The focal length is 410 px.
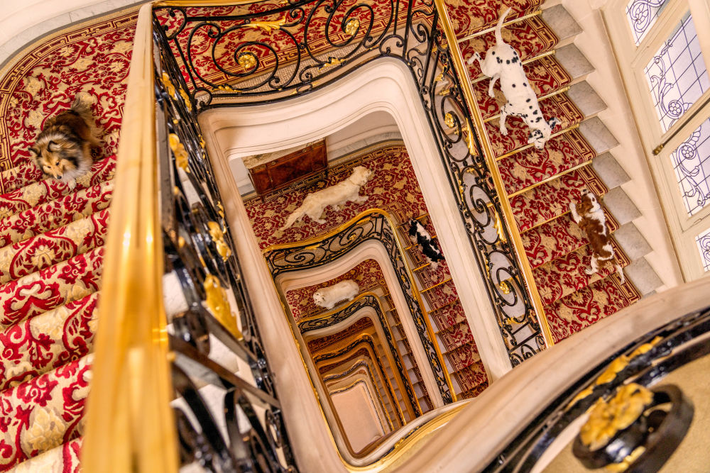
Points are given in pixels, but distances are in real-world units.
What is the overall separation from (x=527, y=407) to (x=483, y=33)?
397 centimetres

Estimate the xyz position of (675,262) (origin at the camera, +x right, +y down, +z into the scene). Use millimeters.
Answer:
(3288, 262, 4250)

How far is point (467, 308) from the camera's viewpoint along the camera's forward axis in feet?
12.4

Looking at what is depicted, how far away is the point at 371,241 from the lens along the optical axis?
24.2ft

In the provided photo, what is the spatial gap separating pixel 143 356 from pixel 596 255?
14.8 feet

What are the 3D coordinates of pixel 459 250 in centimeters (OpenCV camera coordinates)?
(91, 12, 364)

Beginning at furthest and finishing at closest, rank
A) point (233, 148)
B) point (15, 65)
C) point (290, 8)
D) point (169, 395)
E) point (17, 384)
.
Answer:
point (15, 65)
point (233, 148)
point (290, 8)
point (17, 384)
point (169, 395)

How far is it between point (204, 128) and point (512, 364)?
10.1 feet

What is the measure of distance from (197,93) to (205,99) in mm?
176

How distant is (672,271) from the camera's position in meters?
4.30

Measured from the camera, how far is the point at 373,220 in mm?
7043

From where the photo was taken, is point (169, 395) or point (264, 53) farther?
point (264, 53)

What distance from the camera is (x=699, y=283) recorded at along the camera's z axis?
1439 mm

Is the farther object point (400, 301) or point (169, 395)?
point (400, 301)

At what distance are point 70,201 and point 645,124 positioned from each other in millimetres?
5080

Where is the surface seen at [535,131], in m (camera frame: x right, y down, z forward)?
(1.73, -1.01, 3.96)

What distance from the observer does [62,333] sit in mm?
1948

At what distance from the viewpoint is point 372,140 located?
280 inches

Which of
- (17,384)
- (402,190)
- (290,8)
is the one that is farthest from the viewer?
(402,190)

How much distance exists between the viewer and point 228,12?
3615 millimetres

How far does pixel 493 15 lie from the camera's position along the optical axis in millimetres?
4090

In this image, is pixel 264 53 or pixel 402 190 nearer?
pixel 264 53

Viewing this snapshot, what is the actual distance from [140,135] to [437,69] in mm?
2722
